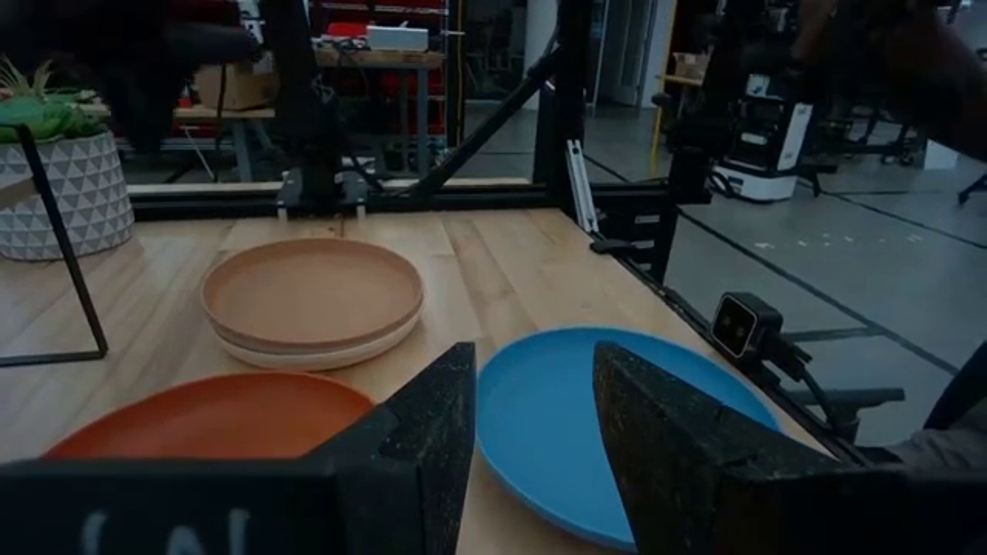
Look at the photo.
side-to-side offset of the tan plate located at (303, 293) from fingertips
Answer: About 0.205 meters left, I think.
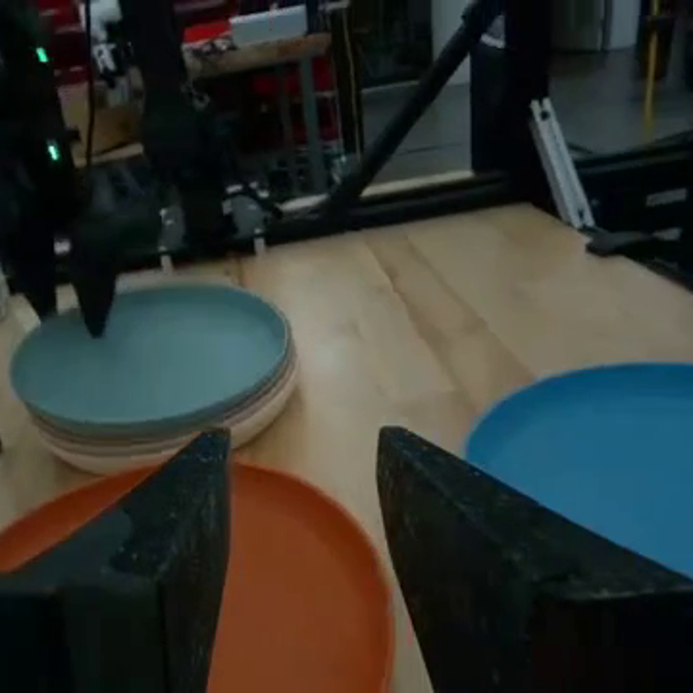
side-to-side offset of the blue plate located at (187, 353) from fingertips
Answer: About 0.063 meters left, I think.
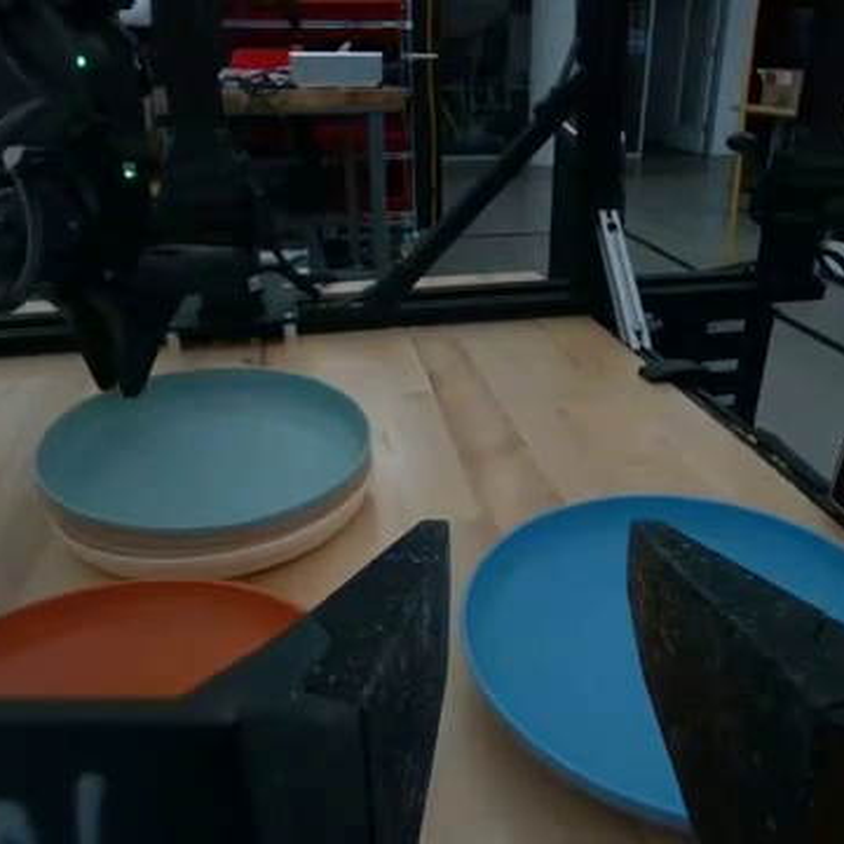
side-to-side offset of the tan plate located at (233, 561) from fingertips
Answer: About 0.137 meters left, I think.
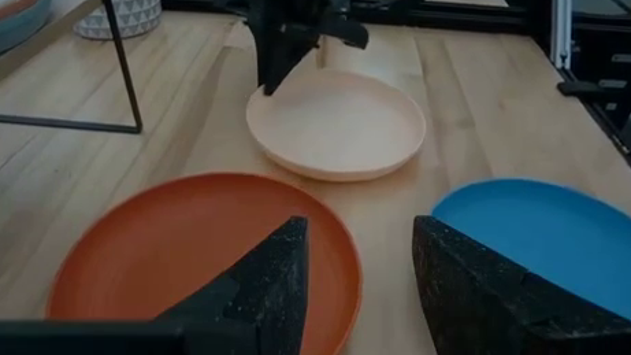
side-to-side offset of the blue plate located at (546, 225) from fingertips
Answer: About 0.172 meters right, I think.
